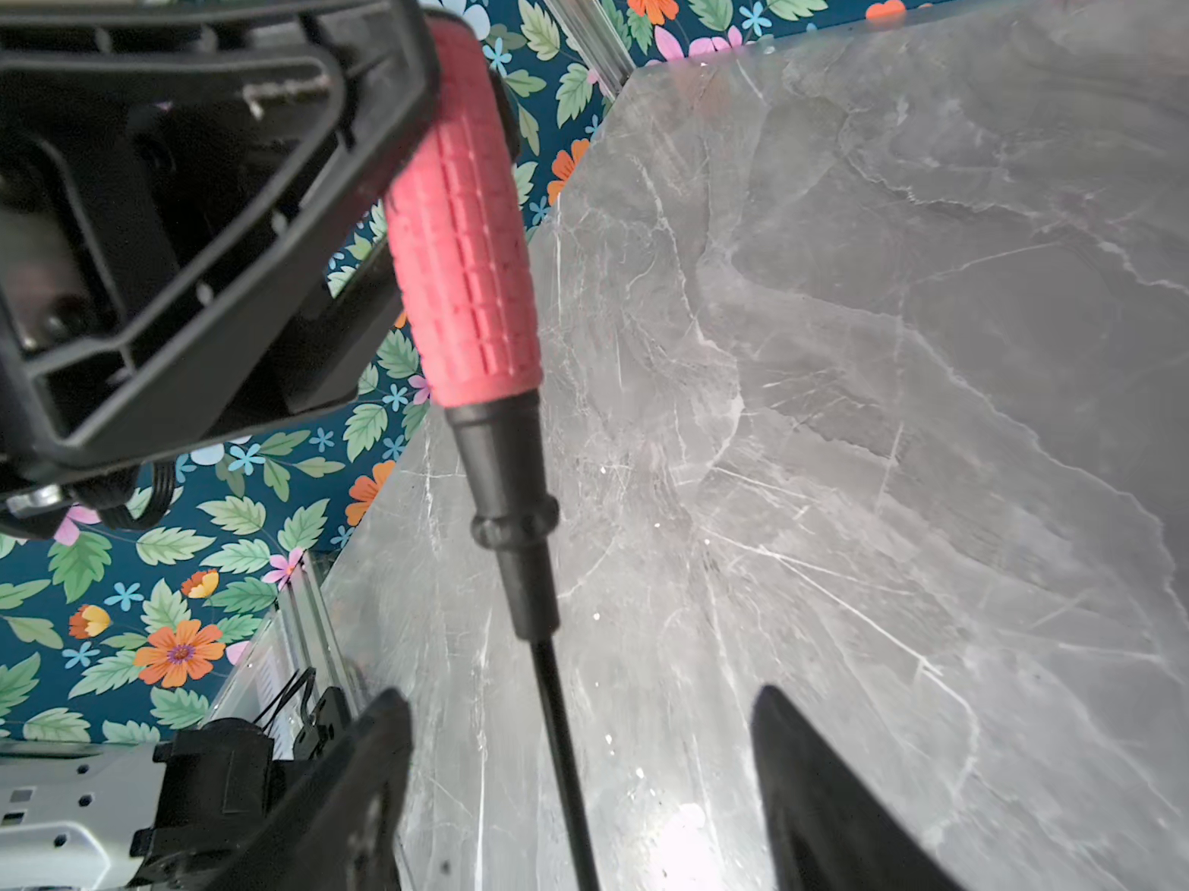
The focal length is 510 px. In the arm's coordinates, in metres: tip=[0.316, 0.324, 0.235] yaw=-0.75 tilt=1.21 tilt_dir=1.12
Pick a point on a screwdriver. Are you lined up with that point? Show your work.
Screwdriver: at (463, 248)
Going straight down, the gripper lands at: (574, 711)
Offset right in the picture ≈ 0.022 m, ignoring height (the point only appears left of the landing spot because of the viewpoint)
Offset up in the picture ≈ 0.052 m
Picture right, in the arm's axes = (cos(yaw), sin(yaw)) = (cos(-0.75), sin(-0.75)) = (0.732, -0.682)
Picture up, in the arm's axes = (-sin(yaw), cos(yaw)) = (0.682, 0.732)
Move = offset right × picture right + offset up × picture up = 0.022 × (0.732, -0.682) + 0.052 × (0.682, 0.732) = (0.052, 0.023) m
Goal = tip + move = (0.316, 0.324) + (0.052, 0.023) = (0.368, 0.347) m
Length of the move = √(0.052² + 0.023²) = 0.057 m
Lined up (within 0.02 m)? 0.057 ≥ 0.02, so no
